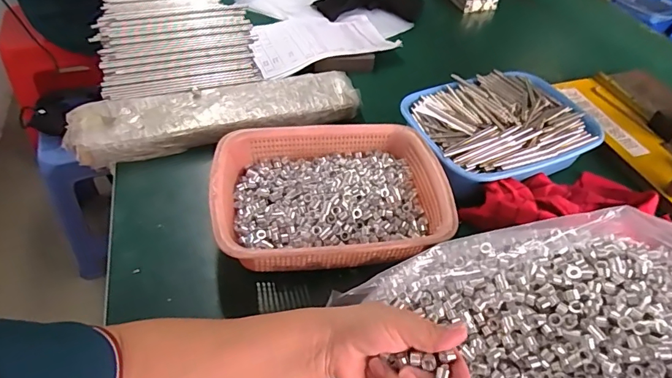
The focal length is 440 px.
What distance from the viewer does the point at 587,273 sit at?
433mm

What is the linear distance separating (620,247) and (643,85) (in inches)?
20.79

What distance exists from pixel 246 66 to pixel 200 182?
254 mm

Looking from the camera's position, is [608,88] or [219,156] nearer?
[219,156]

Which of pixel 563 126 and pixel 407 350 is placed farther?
pixel 563 126

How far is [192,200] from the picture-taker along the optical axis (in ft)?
1.98

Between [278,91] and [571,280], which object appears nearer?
[571,280]

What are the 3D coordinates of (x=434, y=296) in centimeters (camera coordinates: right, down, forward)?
(10.2, 11.1, 45.4)

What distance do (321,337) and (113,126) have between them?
45.7 cm

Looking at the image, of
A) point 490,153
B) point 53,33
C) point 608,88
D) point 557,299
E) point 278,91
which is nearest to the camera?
point 557,299

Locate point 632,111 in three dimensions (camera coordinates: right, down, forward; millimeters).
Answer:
(527, -137, 781)

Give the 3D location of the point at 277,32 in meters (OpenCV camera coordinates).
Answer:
(-0.123, -0.328, 0.921)

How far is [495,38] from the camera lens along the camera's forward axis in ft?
4.29

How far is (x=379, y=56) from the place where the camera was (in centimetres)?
87.1

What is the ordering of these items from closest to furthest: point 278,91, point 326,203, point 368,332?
1. point 368,332
2. point 326,203
3. point 278,91

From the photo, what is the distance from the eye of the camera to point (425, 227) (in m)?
0.57

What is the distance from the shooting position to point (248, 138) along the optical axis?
605 millimetres

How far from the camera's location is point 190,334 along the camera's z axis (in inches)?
15.83

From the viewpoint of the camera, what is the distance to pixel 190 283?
521 mm

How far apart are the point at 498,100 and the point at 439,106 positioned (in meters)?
0.09

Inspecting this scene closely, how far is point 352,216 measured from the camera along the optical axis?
0.56 meters

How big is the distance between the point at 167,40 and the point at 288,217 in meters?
0.41

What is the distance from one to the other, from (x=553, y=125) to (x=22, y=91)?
146.7cm
